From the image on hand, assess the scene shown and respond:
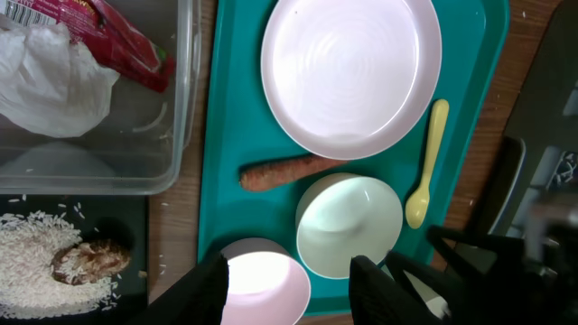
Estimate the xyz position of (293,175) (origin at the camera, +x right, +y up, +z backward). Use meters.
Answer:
(0.004, -0.012, -0.297)

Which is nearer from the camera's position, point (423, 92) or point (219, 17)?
point (219, 17)

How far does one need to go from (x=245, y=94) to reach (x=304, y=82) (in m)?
0.059

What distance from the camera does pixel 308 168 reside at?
30.2 cm

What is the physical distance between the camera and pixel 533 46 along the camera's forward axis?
0.351 metres

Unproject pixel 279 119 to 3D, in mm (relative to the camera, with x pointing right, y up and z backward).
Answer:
(-10, 42, -280)

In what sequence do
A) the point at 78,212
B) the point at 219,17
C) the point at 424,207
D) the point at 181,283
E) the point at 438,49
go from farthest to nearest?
the point at 424,207
the point at 438,49
the point at 78,212
the point at 219,17
the point at 181,283

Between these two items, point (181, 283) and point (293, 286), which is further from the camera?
point (293, 286)

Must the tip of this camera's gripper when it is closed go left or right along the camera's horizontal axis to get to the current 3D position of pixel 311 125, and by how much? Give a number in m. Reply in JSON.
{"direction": "right", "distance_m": 0.023}

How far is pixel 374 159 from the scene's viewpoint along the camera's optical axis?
33.9 cm

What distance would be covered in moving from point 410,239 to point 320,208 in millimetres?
153

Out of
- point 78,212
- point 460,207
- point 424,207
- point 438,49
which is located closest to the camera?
point 78,212

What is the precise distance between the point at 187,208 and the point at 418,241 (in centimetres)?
30.1

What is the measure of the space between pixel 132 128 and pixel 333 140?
0.635 feet

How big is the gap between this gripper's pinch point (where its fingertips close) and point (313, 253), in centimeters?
24.4

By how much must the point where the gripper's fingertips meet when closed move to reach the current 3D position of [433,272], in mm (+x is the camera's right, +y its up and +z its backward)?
(107, -47, -120)

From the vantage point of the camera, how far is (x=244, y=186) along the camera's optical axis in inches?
11.30

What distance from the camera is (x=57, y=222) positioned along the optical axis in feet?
0.896

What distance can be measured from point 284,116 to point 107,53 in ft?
0.508

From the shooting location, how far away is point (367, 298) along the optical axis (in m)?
0.076

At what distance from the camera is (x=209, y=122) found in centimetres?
27.2

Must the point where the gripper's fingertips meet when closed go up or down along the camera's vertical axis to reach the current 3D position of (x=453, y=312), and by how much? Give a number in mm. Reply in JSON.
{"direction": "down", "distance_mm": 66}

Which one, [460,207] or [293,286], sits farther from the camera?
[460,207]

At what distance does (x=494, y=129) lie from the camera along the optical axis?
0.375 m

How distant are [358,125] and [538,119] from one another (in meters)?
0.222

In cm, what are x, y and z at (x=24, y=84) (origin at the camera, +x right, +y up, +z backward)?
(-18.3, 5.5, -20.1)

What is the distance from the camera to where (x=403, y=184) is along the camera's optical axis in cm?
36.0
